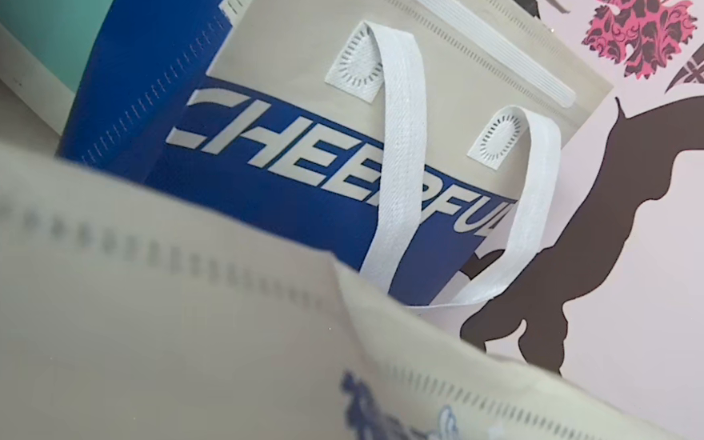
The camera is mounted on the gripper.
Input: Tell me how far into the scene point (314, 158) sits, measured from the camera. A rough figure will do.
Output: 24 centimetres
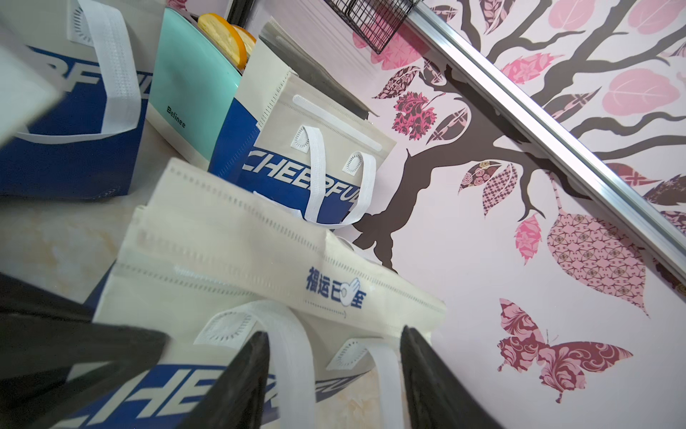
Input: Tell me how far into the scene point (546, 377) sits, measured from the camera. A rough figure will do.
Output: 44 centimetres
